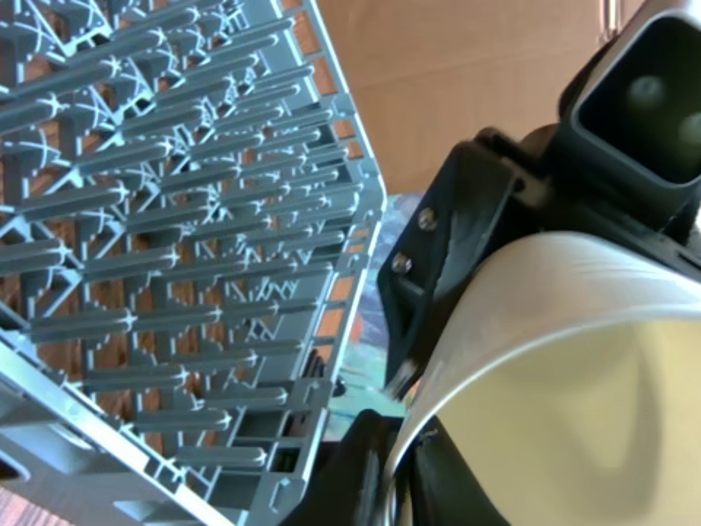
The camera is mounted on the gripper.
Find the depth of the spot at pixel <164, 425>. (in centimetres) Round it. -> I'd say 35cm.
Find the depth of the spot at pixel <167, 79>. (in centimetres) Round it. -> I'd say 45cm.
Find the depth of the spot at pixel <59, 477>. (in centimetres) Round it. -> I'd say 28cm.
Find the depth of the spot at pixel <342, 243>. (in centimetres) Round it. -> I'd say 60cm.
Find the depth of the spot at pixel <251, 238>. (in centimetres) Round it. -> I'd say 51cm.
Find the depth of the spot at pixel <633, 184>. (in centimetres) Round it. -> I'd say 15cm.
